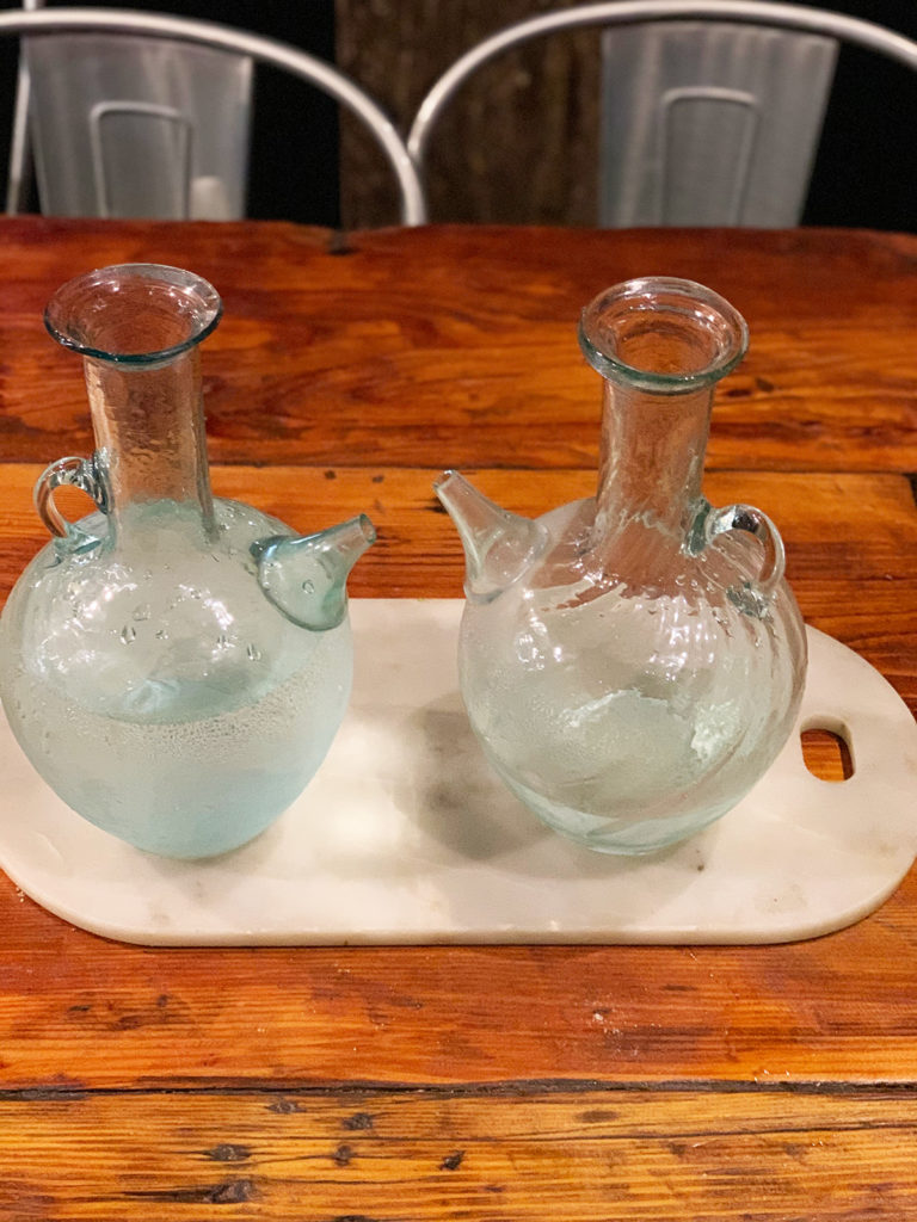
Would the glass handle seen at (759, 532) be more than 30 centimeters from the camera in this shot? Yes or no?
yes
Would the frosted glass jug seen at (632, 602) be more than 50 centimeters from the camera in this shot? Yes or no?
yes
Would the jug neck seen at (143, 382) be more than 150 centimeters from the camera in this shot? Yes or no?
no
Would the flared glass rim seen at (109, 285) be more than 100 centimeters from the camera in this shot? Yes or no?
no
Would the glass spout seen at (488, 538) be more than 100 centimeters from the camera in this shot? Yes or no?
no
